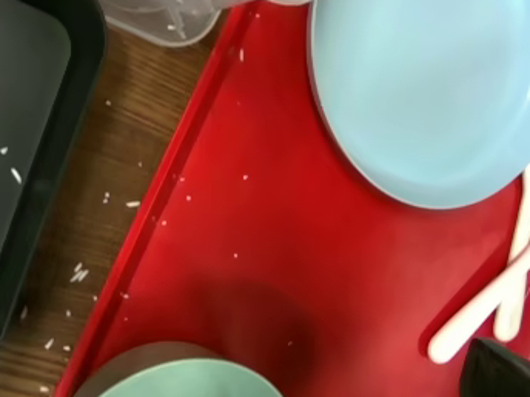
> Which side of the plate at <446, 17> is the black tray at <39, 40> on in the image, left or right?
left
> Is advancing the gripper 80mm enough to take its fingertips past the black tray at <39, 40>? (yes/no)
no
